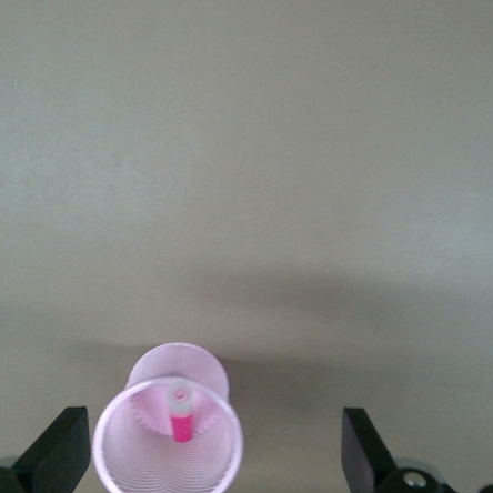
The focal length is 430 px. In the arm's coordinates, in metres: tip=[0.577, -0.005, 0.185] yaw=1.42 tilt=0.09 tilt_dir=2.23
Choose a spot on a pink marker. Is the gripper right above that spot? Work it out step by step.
Pink marker: at (179, 391)
Going straight down, the gripper lands at: (216, 342)
Error right in the image ≈ -0.021 m
Error up in the image ≈ -0.007 m
Image right, in the arm's axes = (cos(yaw), sin(yaw)) = (cos(1.42), sin(1.42)) = (0.150, 0.989)
Image up, in the arm's axes = (-sin(yaw), cos(yaw)) = (-0.989, 0.150)
Move = error right × image right + error up × image up = -0.021 × (0.150, 0.989) + (-0.007) × (-0.989, 0.150) = (0.004, -0.022) m
New position = tip + move = (0.577, -0.005) + (0.004, -0.022) = (0.581, -0.027) m
Length of the move = √(0.004² + (-0.022)²) = 0.022 m
Lined up (within 0.02 m)? 0.022 ≥ 0.02, so no
